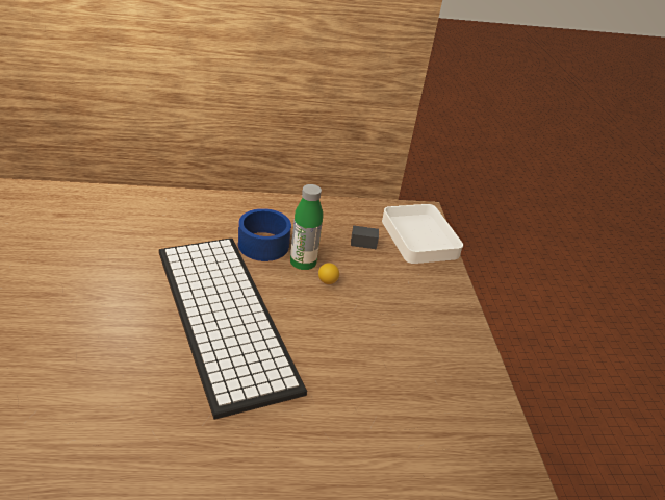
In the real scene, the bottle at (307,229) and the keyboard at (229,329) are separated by 0.214 meters, point to point.
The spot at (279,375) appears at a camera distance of 0.835 meters.
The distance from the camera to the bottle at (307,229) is 0.997 meters.
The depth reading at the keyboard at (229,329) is 0.891 meters.
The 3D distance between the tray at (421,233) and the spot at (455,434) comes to 0.452 meters.
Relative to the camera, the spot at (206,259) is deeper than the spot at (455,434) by 0.196 meters.
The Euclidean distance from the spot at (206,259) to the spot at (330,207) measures 0.305 meters.
